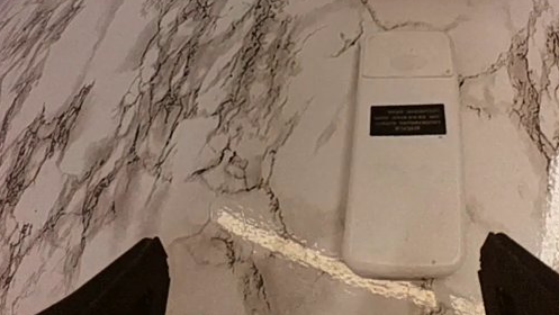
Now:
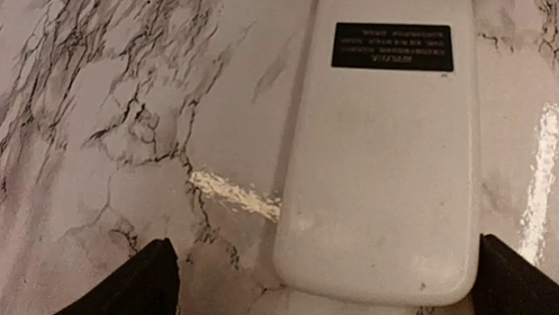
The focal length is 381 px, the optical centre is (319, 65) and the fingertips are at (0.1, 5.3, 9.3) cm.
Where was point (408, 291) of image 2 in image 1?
[425, 265]
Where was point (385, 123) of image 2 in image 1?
[405, 168]
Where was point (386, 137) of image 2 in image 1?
[402, 175]
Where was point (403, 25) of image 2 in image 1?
[413, 105]
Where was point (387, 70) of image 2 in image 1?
[404, 136]
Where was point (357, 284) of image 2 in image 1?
[393, 262]
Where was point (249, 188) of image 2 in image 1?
[315, 208]
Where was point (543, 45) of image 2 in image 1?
[513, 113]
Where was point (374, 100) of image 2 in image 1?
[397, 155]
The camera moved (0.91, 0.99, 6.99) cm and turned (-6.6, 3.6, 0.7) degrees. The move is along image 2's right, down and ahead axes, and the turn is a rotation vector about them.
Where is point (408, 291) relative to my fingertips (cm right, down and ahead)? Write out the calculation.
Match in image 1: (425, 265)
Lens distortion: noticeable, but triangulation still works here
Corrected for the turn = (425, 265) rotated by (6.6, -3.6, -0.7) degrees = (397, 208)
Parallax in y = 208 - 291 = -83 px
Pixels from centre = 208 - 65 = 143 px
Depth = (focal length · move down - pixels from centre · move ahead) / parallax = (381 · 0.99 - 143 · 6.99) / (-83) = (377.19 - 999.57) / (-83) = -622.38 / (-83) = 7.5 cm
Right of the camera ≈ 2.0 cm
Down from the camera ≈ 5.2 cm
Offset = (right, down, depth) - fingertips = (2.0, 5.2, 7.5) - (0.1, 5.3, 9.3) = (1.9, -0.1, -1.8) cm
Between the fingers? yes
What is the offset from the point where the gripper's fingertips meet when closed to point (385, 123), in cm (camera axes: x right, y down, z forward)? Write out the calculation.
Match in image 1: (405, 168)
Lens distortion: small
Corrected for the turn = (405, 168) rotated by (6.6, -3.6, -0.7) degrees = (379, 120)
Parallax in x = 379 - 385 = -6 px, too small to triangulate
Estimated depth ≈ 10.2 cm
Right of the camera = (x - centre x) · depth / focal length = (385 - 319) · 10.2 / 381 = 1.8 cm
Down from the camera = (y - centre y) · depth / focal length = (123 - 65) · 10.2 / 381 = 1.6 cm
Offset = (right, down, depth) - fingertips = (1.8, 1.6, 10.2) - (0.1, 5.3, 9.3) = (1.7, -3.7, 0.9) cm
Between the fingers? no
